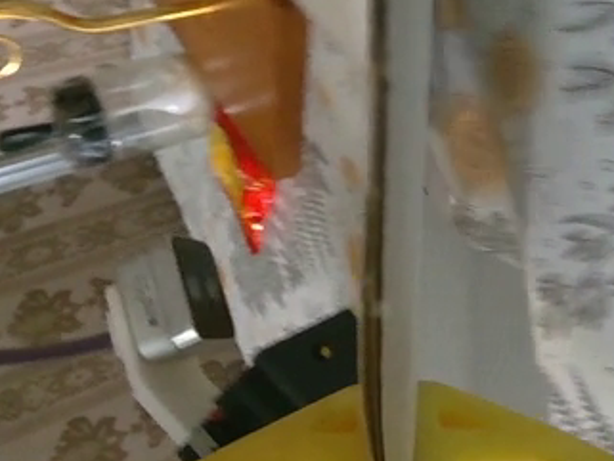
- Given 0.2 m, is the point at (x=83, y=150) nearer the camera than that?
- no
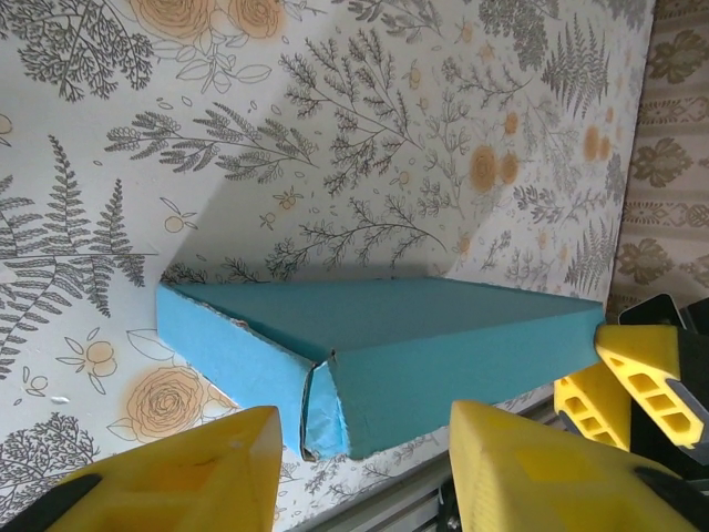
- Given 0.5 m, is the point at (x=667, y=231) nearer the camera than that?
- no
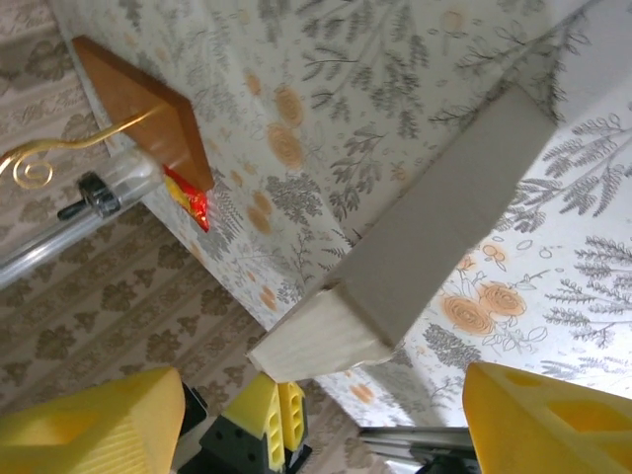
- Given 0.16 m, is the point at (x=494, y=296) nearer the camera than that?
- no
